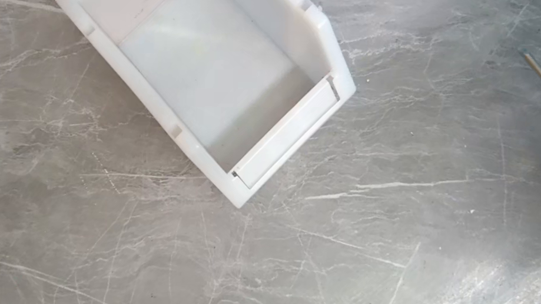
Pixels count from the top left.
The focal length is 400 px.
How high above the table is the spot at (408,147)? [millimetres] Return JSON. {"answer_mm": 0}
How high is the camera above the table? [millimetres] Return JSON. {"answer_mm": 319}
